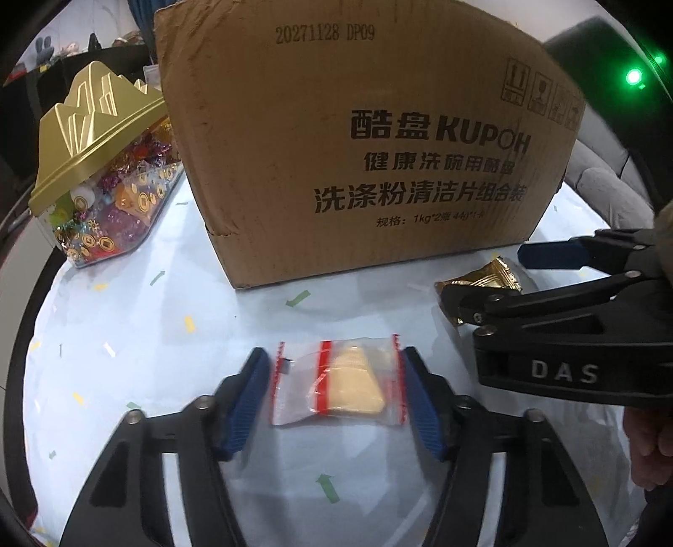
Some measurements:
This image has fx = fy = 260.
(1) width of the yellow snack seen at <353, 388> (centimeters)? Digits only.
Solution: 2.2
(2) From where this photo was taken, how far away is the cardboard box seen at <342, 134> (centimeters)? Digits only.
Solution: 8.6
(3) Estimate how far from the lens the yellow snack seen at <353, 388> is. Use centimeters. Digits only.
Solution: 10.6
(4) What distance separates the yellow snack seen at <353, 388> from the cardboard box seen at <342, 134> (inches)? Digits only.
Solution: 4.1
